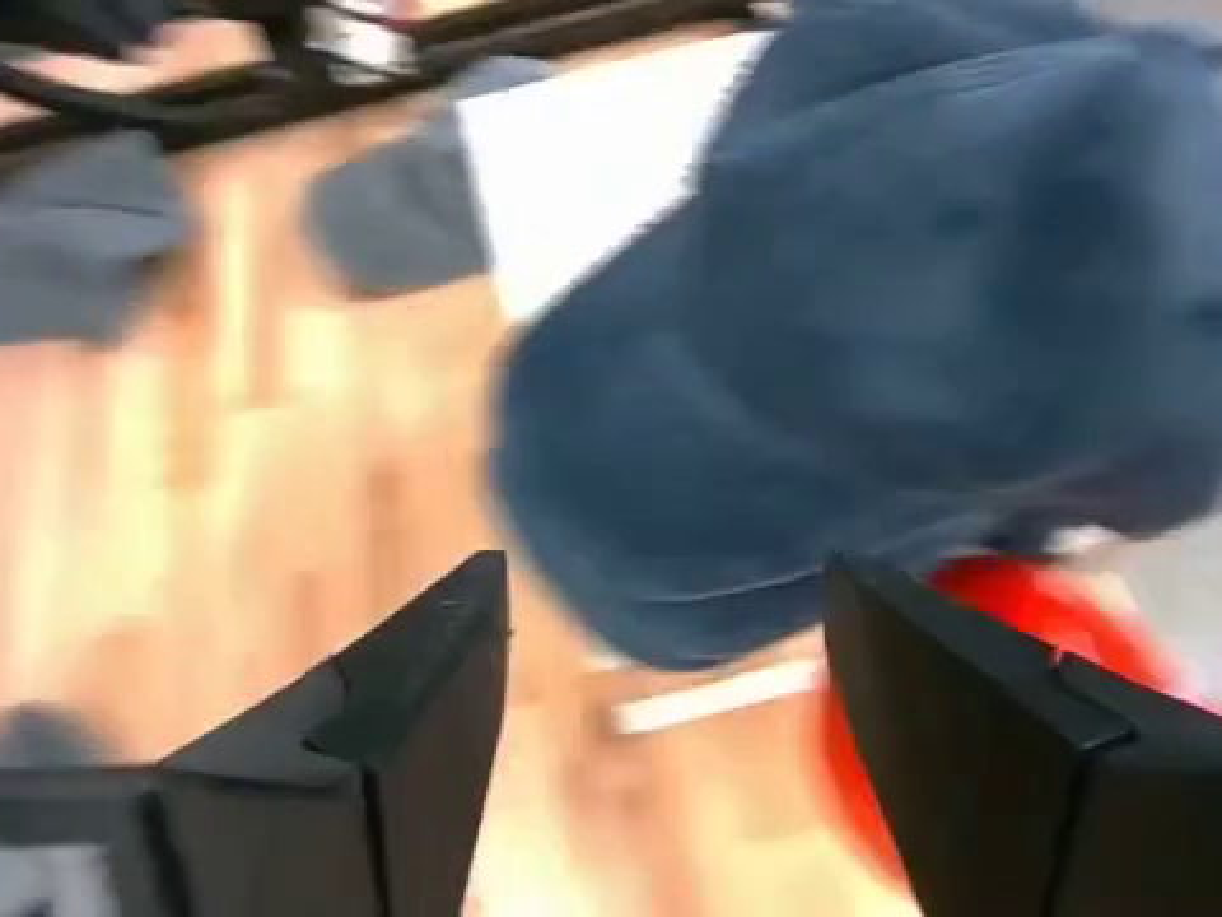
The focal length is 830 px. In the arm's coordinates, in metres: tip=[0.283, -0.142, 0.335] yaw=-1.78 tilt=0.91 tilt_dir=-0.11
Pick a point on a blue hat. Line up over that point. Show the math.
Blue hat: at (907, 357)
Spot straight below the gripper: (722, 862)
Offset right in the image ≈ 0.055 m
Offset up in the image ≈ 0.084 m
Image right, in the arm's axes = (cos(yaw), sin(yaw)) = (cos(-1.78), sin(-1.78)) = (-0.208, -0.978)
Image up, in the arm's axes = (-sin(yaw), cos(yaw)) = (0.978, -0.208)
Move = offset right × image right + offset up × image up = 0.055 × (-0.208, -0.978) + 0.084 × (0.978, -0.208) = (0.071, -0.071) m
Goal = tip + move = (0.283, -0.142) + (0.071, -0.071) = (0.354, -0.213) m
Distance to move = √(0.071² + (-0.071)²) = 0.100 m
Lined up already (within 0.02 m)? 0.100 ≥ 0.02, so no
